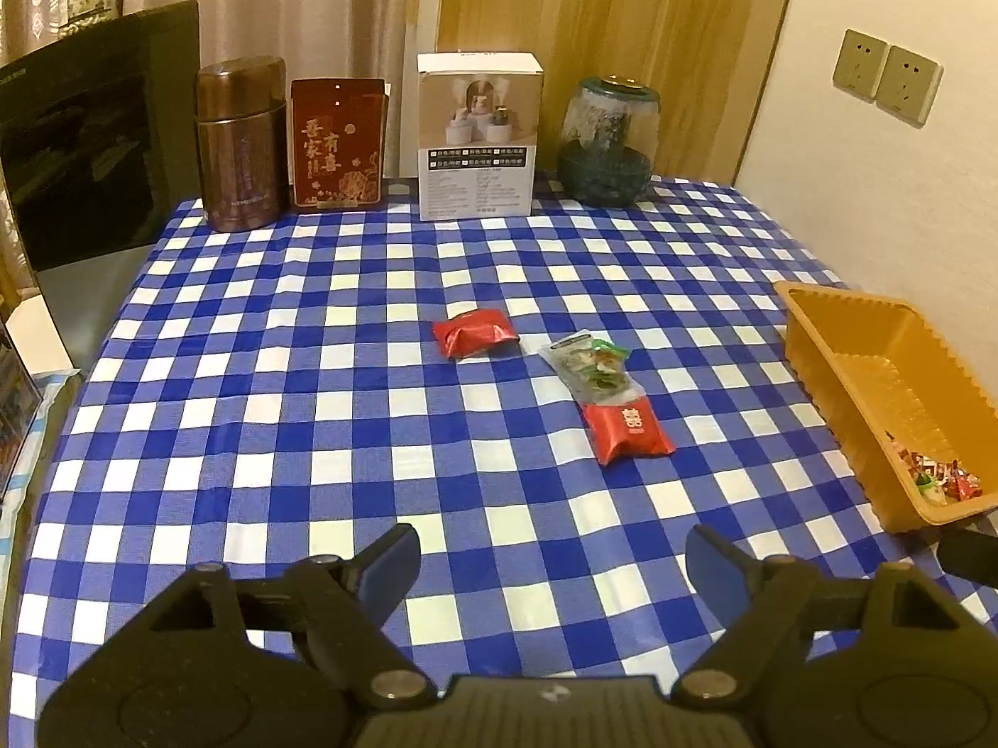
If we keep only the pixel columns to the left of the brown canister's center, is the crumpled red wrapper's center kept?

No.

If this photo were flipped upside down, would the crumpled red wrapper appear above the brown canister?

Yes.

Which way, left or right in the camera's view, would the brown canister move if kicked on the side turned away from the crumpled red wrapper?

Right.

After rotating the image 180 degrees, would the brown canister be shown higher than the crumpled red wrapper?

No.

